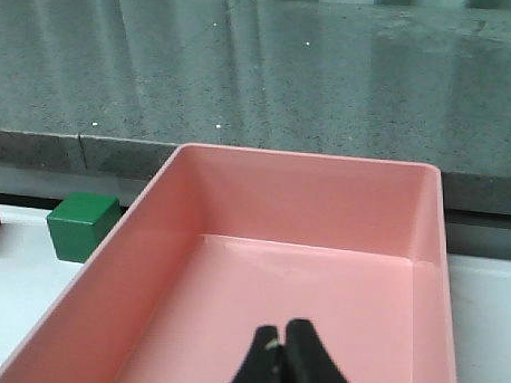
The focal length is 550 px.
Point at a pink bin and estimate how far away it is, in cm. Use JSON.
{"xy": [240, 239], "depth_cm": 55.7}
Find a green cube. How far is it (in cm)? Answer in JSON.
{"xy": [84, 217], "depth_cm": 51.0}
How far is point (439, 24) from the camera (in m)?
0.912
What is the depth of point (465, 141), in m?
0.554
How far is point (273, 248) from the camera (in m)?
0.546
